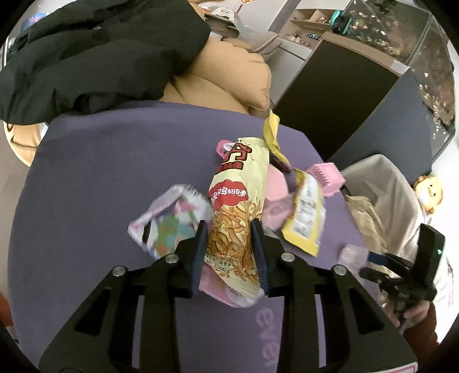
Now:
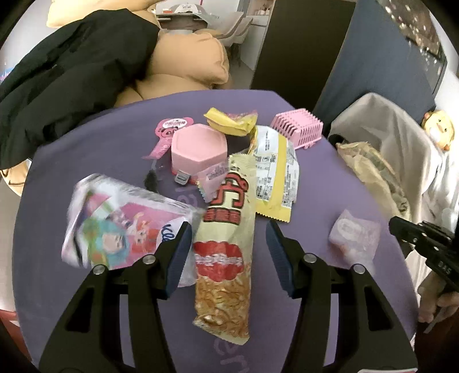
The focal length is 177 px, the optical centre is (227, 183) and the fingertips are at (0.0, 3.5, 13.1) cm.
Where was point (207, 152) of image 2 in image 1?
[276, 192]
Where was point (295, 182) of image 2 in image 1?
[322, 225]
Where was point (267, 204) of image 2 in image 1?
[307, 242]
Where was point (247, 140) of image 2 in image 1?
[293, 182]
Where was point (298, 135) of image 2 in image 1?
[328, 187]
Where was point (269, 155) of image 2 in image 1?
[311, 202]
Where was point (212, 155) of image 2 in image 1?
[279, 196]
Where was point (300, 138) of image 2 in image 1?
[327, 189]
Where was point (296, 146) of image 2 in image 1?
[323, 195]
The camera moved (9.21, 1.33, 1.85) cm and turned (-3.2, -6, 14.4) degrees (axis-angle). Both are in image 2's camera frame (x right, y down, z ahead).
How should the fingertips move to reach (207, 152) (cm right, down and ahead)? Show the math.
In image 1: (276, 192)
Lens distortion: small
With the camera's turn undone = (276, 192) rotated by (3.2, 6, -14.4) degrees = (296, 167)
Shift in x = 296 - 207 = 89 px
Pixels from centre = 296 - 227 = 69 px
Depth = (focal length * move right - pixels from centre * move ahead) / shift = (177 * 9.21 - 69 * 1.85) / 89 = (1630.17 - 127.65) / 89 = 1502.52 / 89 = 16.9 cm
Right of the camera = (x - centre x) * depth / focal length = (207 - 227) * 16.9 / 177 = -1.9 cm
Down from the camera = (y - centre y) * depth / focal length = (152 - 183) * 16.9 / 177 = -3.0 cm
Offset = (right, down, depth) - fingertips = (-1.9, -3.0, 16.9) - (0.0, 3.5, 13.1) = (-1.9, -6.5, 3.8) cm
Is that point where the fingertips would close? no
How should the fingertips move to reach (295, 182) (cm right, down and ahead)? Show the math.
In image 1: (322, 225)
Lens distortion: too large to triangulate
Estimated depth: about 18.4 cm
Right of the camera: about 7.4 cm
Down from the camera: about -0.1 cm
Offset = (right, down, depth) - fingertips = (7.4, -0.1, 18.4) - (0.0, 3.5, 13.1) = (7.4, -3.6, 5.3) cm
Is that point where the fingertips would close? no
